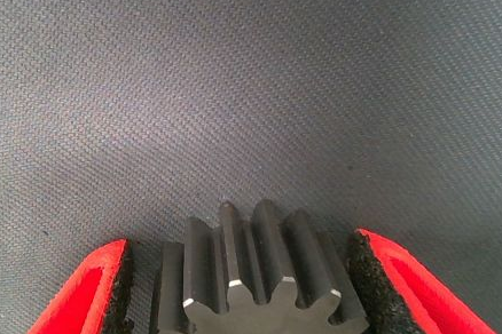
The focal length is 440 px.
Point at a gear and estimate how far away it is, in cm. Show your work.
Location: (257, 310)
Endpoints: (153, 304), (360, 304)
Size in the image = 360 - 153 = 207 px
Real size ≈ 3.6 cm
Distance = focal length × real size / size in the image = 440 × 3.6 / 207 = 7.7 cm
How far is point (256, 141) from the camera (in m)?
0.09
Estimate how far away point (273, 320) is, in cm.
7.2
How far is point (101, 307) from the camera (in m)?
0.07
